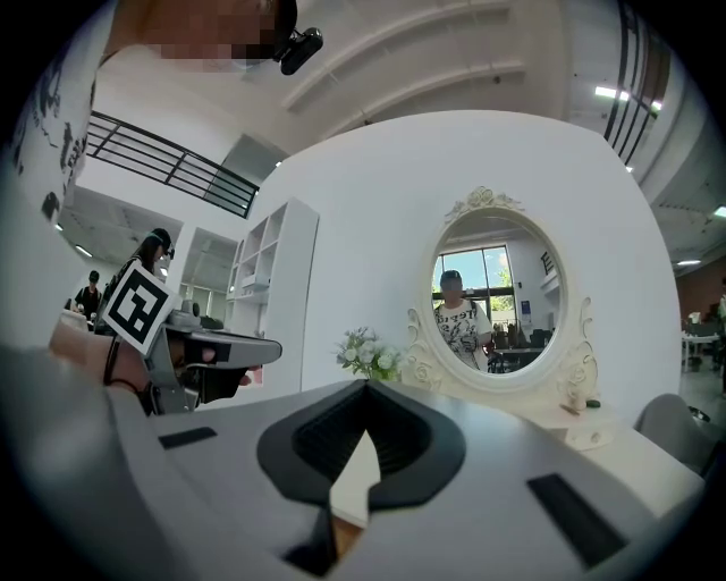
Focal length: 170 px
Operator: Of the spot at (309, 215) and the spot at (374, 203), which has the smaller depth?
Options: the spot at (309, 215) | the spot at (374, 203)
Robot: the spot at (374, 203)
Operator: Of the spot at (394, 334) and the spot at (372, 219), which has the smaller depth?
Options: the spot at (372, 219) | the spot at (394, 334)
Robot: the spot at (394, 334)
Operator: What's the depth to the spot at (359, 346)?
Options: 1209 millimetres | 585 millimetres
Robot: 585 millimetres
